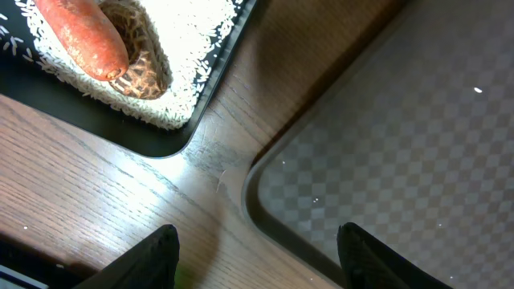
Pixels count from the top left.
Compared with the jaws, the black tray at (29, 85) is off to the left.
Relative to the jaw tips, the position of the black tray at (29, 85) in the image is higher.
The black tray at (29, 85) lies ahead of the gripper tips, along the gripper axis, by 98 millimetres.
